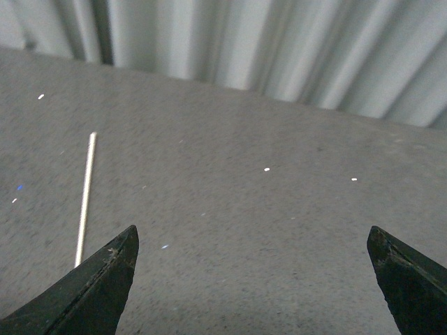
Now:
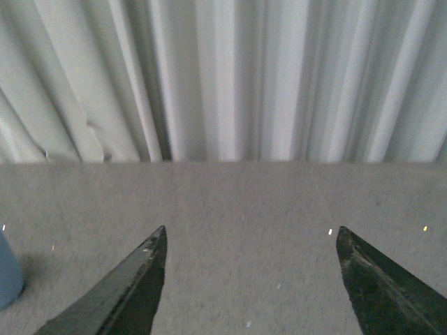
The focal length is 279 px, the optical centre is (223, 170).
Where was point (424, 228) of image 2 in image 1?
[353, 179]
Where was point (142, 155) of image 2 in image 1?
[75, 52]
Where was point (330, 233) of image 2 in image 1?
[266, 170]
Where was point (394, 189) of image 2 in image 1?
[338, 138]
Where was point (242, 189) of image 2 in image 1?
[186, 111]
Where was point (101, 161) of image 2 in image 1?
[21, 48]
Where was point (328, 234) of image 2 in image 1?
[264, 170]
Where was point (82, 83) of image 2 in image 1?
out of view
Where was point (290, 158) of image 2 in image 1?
[245, 88]
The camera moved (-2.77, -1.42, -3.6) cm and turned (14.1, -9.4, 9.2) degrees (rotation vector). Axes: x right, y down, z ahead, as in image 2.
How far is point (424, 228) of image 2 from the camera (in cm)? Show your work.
In image 1: (353, 179)
Lens distortion: small
Without the rotation = (353, 179) rotated by (-14.1, 9.4, -9.2) degrees = (425, 226)
Disparity in y = 226 - 228 = -2 px, too small to triangulate
Depth: about 47.4 cm
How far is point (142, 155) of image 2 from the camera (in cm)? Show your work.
In image 1: (75, 52)
Lens distortion: small
Without the rotation = (75, 52) rotated by (-14.1, 9.4, -9.2) degrees = (126, 150)
Disparity in x = 126 - 142 = -16 px
Pixels from centre = 126 - 223 = -97 px
Depth = (focal length * move right - pixels from centre * move ahead) / disparity = (279 * (-2.77) - (-97) * (-3.6)) / (-16) = (-772.83 - 349.2) / (-16) = -1122.03 / (-16) = 70.1 cm
